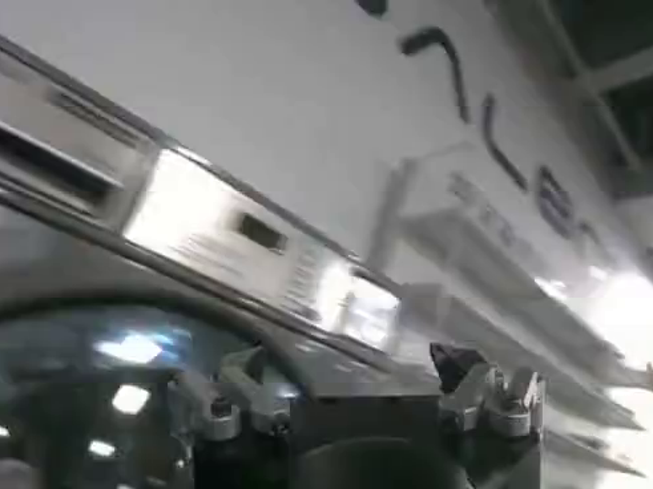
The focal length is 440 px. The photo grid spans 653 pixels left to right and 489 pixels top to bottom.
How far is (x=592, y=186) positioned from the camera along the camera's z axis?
3961 millimetres

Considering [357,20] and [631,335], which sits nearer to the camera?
[357,20]

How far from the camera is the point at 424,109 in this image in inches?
90.88

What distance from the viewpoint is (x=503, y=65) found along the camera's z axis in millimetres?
2951

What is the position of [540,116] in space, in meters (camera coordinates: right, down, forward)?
(1.622, -0.971, 3.315)

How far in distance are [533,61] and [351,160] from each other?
2250 millimetres

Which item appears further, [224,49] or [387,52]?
[387,52]

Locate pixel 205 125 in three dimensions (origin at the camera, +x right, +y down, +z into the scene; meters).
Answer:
(-0.398, -0.391, 1.460)

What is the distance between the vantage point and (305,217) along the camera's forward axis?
170.1 cm

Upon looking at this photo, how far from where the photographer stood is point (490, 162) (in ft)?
8.941

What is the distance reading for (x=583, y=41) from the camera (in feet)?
11.461

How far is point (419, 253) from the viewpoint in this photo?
2028 millimetres

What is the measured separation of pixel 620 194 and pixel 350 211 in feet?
12.358

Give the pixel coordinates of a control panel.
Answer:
[208, 226]

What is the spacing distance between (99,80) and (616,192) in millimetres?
4733

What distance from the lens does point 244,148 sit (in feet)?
5.082

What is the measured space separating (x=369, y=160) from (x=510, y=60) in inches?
69.09

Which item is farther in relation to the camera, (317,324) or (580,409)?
(580,409)
